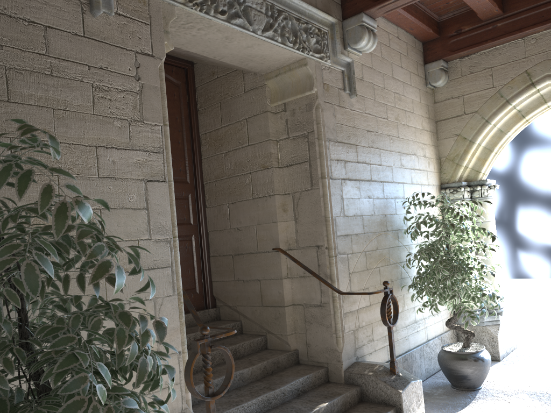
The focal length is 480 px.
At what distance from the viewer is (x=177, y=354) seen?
2237 millimetres

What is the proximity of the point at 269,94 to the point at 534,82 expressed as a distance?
97.5 inches

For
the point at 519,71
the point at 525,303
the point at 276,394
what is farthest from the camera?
the point at 525,303

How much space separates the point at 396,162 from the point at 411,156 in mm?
319

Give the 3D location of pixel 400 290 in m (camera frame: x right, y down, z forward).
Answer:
(1.03, 0.51, 3.96)

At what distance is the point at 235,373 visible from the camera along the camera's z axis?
3010mm

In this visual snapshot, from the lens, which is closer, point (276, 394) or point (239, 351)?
point (276, 394)

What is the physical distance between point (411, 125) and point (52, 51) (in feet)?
10.9

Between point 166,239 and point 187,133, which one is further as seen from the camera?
point 187,133

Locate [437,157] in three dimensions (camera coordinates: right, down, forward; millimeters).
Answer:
(1635, -720, 4804)

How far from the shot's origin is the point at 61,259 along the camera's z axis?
121cm

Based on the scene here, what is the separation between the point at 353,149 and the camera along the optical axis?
3.59 m

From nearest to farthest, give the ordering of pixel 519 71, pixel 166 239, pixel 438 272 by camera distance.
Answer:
pixel 166 239, pixel 438 272, pixel 519 71

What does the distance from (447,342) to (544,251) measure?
7.53 ft

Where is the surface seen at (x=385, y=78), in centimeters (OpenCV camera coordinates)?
(94, -129, 409)

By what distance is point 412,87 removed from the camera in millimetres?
4487

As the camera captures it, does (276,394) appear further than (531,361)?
No

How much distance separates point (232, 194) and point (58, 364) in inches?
113

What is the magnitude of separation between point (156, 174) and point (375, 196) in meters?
2.05

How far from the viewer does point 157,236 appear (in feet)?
7.25

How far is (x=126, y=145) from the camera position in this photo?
2.13 meters

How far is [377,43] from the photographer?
4.03 metres

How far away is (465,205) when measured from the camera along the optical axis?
153 inches
